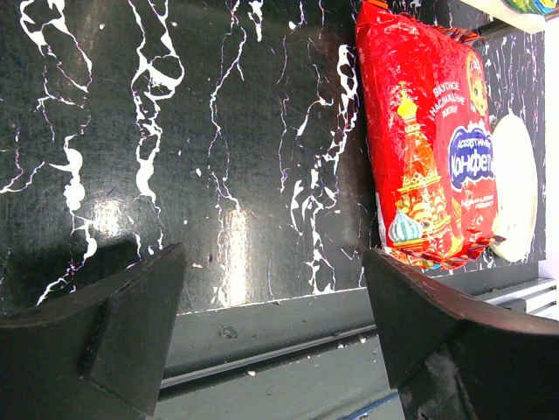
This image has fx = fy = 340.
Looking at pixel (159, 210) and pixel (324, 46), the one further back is pixel (324, 46).
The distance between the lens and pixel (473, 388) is 7.1 centimeters.
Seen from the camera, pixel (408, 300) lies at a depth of 10.4 centimeters.
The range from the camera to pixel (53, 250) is 15.3 centimeters.
